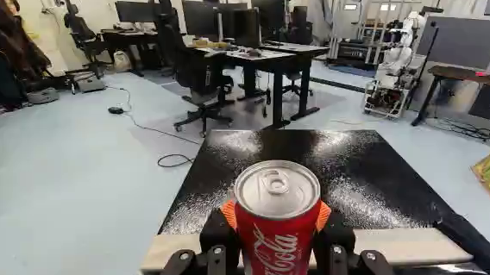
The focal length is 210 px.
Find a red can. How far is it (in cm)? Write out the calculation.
Pixel: (277, 190)
Endpoints: (237, 231), (314, 228)
Apparent size = sqrt((314 - 237)^2 + (231 - 228)^2) = 77 px
Physical size ≈ 5.1 cm
Distance = focal length * physical size / apparent size = 210 * 5.1 / 77 = 13.9 cm
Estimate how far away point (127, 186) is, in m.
1.51
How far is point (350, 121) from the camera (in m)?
2.69
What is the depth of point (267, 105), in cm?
306.7
